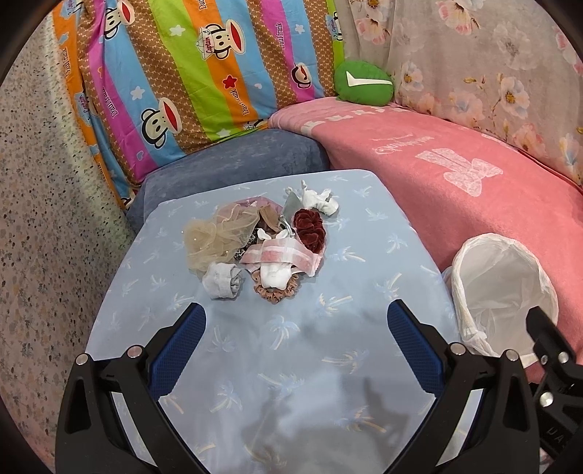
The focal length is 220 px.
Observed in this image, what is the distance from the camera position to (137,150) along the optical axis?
737mm

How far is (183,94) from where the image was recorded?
71.9cm

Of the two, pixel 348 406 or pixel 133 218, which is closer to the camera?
pixel 348 406

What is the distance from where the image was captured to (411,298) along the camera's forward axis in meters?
0.287

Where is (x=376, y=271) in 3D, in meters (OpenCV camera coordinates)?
(0.126, 0.051, 0.333)

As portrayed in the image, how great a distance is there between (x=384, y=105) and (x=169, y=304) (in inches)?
52.76

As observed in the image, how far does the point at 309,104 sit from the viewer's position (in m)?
1.036

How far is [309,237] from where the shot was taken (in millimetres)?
348

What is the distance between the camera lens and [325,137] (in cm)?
75.4

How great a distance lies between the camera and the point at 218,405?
0.684 ft

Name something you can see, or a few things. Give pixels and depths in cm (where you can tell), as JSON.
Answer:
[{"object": "grey roll", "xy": [224, 280], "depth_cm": 31.4}, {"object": "grey-blue cushion", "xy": [233, 160], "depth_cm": 78.8}, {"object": "pink-and-white strip", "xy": [281, 255], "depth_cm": 31.5}, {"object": "dark red scrunchie", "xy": [309, 229], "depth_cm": 35.2}, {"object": "light-blue table", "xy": [291, 364], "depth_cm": 24.7}, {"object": "speckled wall", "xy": [40, 218]}]

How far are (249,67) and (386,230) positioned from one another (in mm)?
943

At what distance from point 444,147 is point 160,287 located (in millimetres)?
849

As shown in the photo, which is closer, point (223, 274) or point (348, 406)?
point (348, 406)

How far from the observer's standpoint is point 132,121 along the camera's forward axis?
2.126 ft

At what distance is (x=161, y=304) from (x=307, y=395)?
0.943 feet

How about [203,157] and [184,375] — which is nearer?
[184,375]

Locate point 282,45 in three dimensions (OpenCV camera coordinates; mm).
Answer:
(-69, -929, 783)
